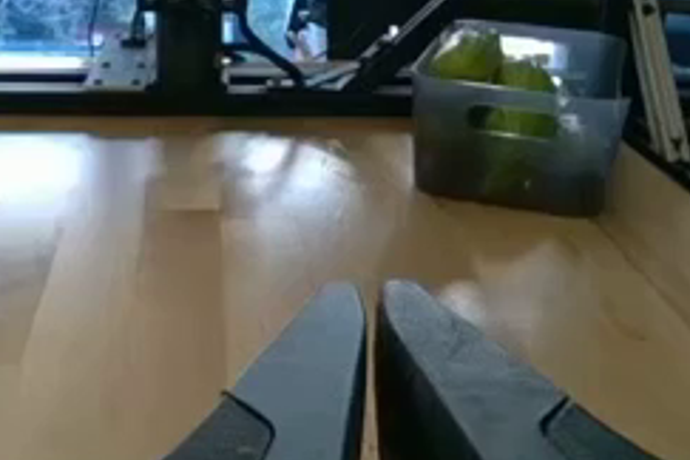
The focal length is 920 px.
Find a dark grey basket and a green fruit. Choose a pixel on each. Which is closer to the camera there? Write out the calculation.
Dark grey basket: at (543, 174), depth ~ 59.7 cm
Green fruit: at (467, 61), depth ~ 65.8 cm
Compare the depths: 59.7 < 65.8
Closer to the camera: dark grey basket
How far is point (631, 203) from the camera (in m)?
0.635
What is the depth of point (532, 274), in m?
0.529
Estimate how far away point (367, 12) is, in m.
1.131
